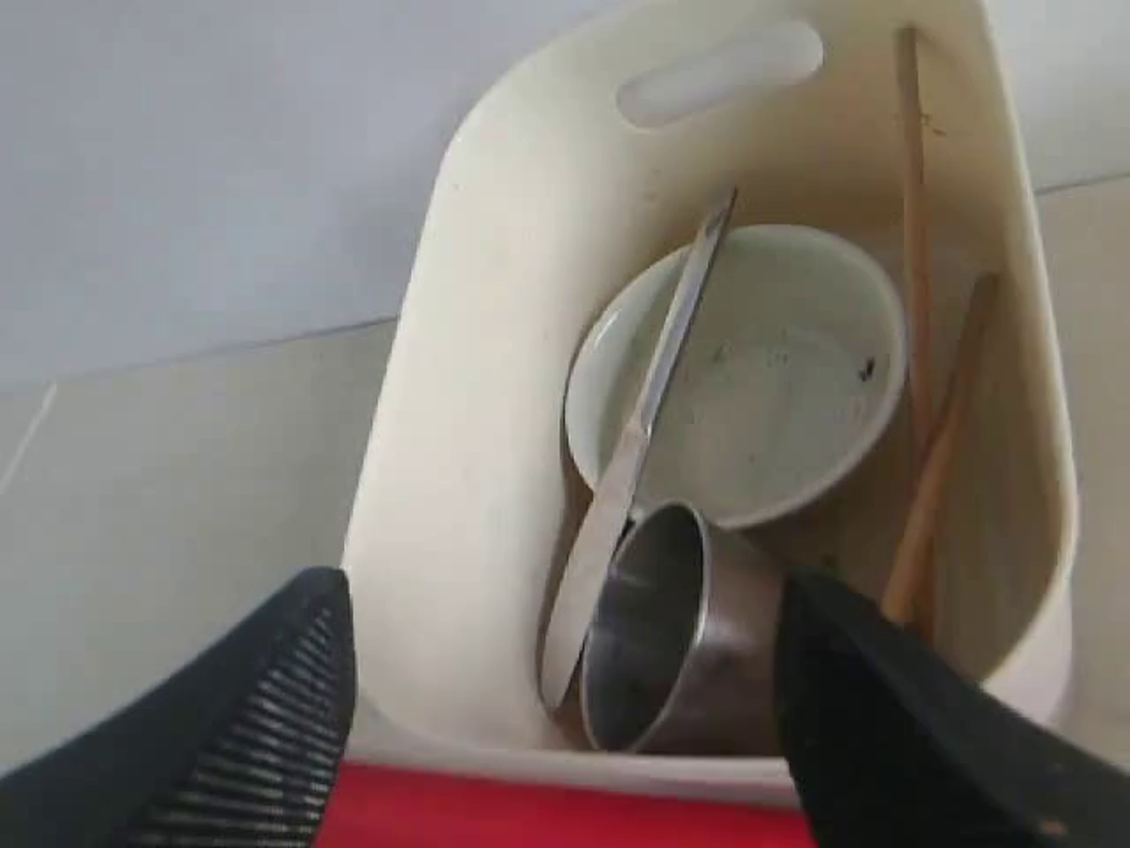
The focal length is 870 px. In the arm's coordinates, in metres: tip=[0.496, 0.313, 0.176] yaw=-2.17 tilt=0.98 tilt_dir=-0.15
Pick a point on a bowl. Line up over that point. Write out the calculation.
Bowl: at (742, 378)
Where the gripper would land: (896, 759)
Error right in the image ≈ -0.038 m
Error up in the image ≈ 0.146 m
Image right, in the arm's axes = (cos(yaw), sin(yaw)) = (cos(-2.17), sin(-2.17)) = (-0.564, -0.826)
Image up, in the arm's axes = (-sin(yaw), cos(yaw)) = (0.826, -0.564)
Move = error right × image right + error up × image up = -0.038 × (-0.564, -0.826) + 0.146 × (0.826, -0.564) = (0.142, -0.051) m
New position = tip + move = (0.496, 0.313) + (0.142, -0.051) = (0.638, 0.262) m
Distance to move = √(0.142² + (-0.051)²) = 0.151 m
Lined up already (within 0.02 m)? 0.151 ≥ 0.02, so no
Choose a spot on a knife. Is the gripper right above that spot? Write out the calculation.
Knife: at (636, 460)
Where the gripper would land: (896, 759)
Error right in the image ≈ -0.072 m
Error up in the image ≈ 0.106 m
Image right, in the arm's axes = (cos(yaw), sin(yaw)) = (cos(-2.17), sin(-2.17)) = (-0.564, -0.826)
Image up, in the arm's axes = (-sin(yaw), cos(yaw)) = (0.826, -0.564)
Move = error right × image right + error up × image up = -0.072 × (-0.564, -0.826) + 0.106 × (0.826, -0.564) = (0.128, 0.000) m
New position = tip + move = (0.496, 0.313) + (0.128, 0.000) = (0.624, 0.313) m
Distance to move = √(0.128² + 0.000²) = 0.128 m
Lined up (within 0.02 m)? 0.128 ≥ 0.02, so no
